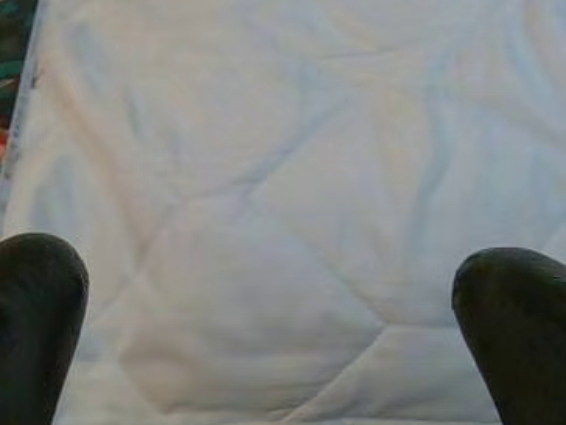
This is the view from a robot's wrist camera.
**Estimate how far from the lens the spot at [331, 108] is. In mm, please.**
336 mm

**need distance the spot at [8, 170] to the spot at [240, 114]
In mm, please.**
141 mm

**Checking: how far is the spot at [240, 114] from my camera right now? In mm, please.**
347 mm

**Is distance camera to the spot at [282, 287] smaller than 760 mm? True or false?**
true

